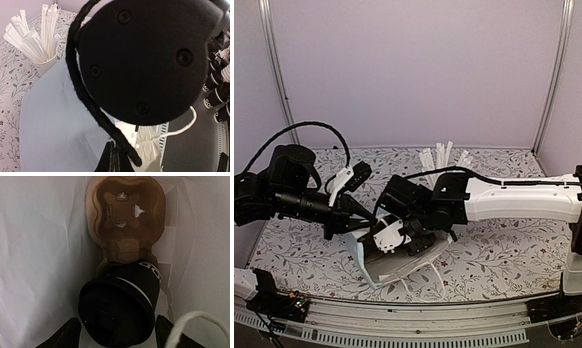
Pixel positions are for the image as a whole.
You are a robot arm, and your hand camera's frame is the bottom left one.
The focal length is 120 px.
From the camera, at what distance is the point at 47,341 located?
0.054 meters

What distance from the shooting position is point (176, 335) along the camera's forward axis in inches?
2.34

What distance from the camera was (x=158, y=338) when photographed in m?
0.082

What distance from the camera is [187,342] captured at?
50 millimetres

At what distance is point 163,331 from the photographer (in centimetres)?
7.4
